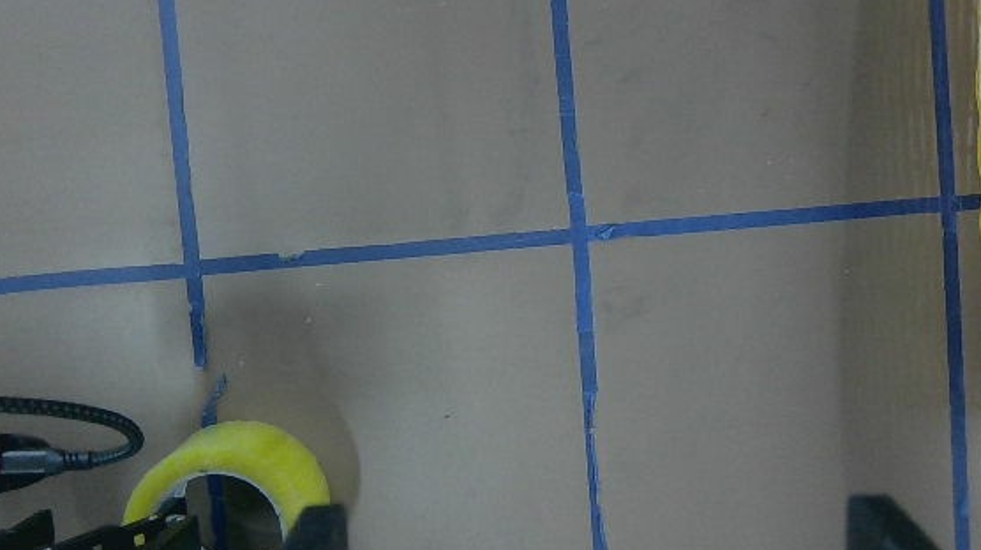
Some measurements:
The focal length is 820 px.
Query: gripper to the tape near (x=254, y=452): go left or go right?
Result: Left.
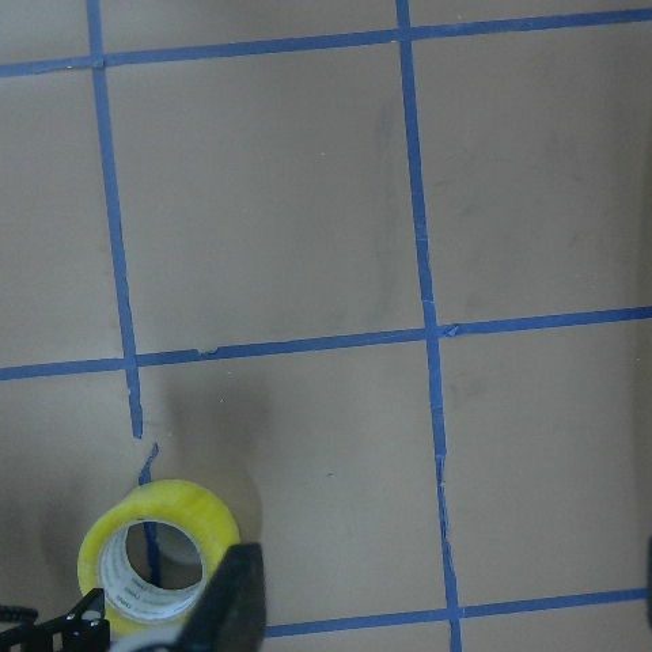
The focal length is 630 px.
Query: gripper to the tape near (x=182, y=505): go left or go right?
Result: Left.
